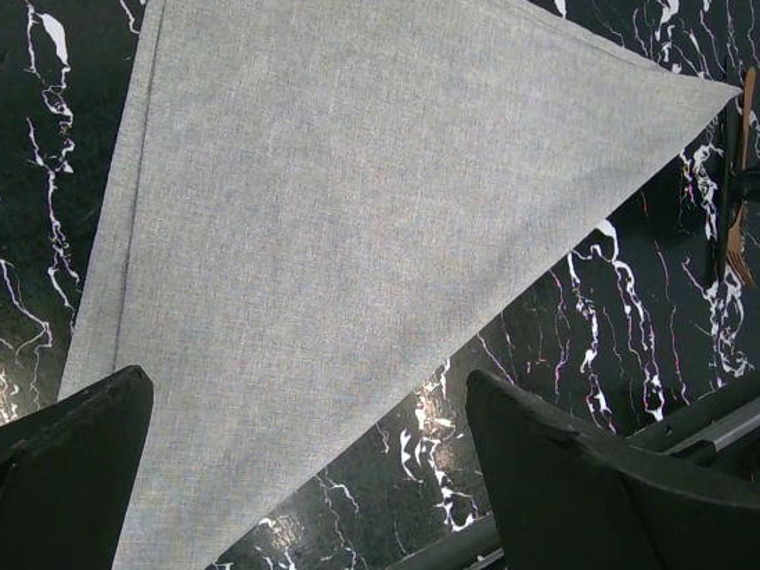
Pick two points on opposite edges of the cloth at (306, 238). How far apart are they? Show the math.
True size ≈ 26.5 cm
Edges: (138, 48), (427, 374)
Size in the image = sqrt((427 - 138)^2 + (374 - 48)^2) = 436 px
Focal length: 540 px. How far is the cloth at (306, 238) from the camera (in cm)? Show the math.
Depth = focal length * true size / size in the image = 540 * 26.5 / 436 = 32.8 cm
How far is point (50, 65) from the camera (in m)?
0.285
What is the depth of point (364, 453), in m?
0.352
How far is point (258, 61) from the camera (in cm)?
32.5
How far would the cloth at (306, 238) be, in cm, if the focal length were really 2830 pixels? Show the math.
Depth = focal length * true size / size in the image = 2830 * 26.5 / 436 = 172.0 cm
